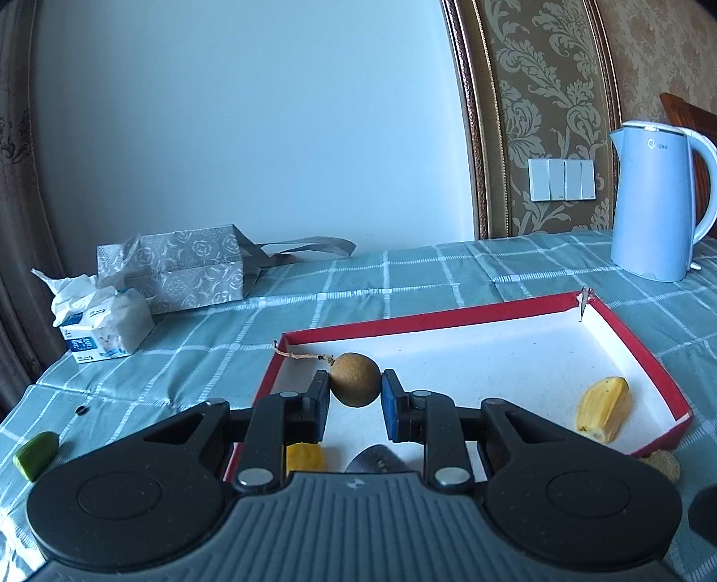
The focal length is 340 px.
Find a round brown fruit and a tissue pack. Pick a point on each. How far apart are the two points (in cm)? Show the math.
Round brown fruit: pixel (354, 374), depth: about 13.8 cm
Tissue pack: pixel (103, 331), depth: about 37.0 cm
Gap across the image: about 35.0 cm
Depth gap = 37.0 - 13.8 = 23.2 cm
Total distance = sqrt(gap across the image^2 + depth gap^2) = sqrt(35.0^2 + 23.2^2) = 42.0 cm
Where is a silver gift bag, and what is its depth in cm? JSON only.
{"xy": [179, 269], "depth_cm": 48.7}
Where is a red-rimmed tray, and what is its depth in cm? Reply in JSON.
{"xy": [429, 319], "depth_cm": 31.3}
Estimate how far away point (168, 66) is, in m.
0.584
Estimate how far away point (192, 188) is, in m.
0.720
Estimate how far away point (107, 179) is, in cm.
70.8
